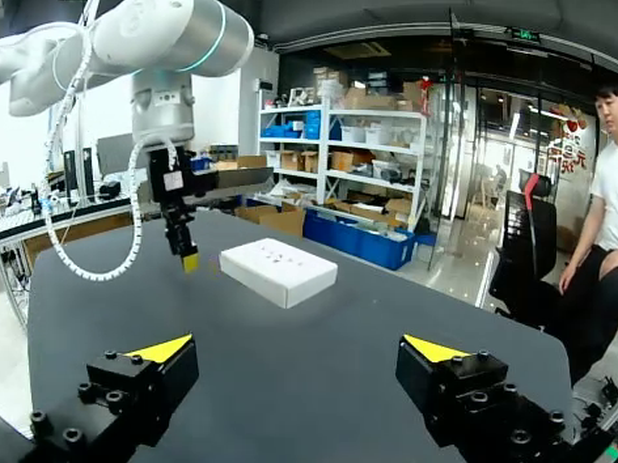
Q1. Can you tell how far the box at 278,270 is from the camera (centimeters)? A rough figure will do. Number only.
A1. 50

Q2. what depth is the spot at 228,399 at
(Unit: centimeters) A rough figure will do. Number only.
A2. 26

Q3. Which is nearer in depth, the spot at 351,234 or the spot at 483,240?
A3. spot at 351,234

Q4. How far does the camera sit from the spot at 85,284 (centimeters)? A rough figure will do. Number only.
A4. 43

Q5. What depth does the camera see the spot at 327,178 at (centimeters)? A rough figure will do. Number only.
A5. 331

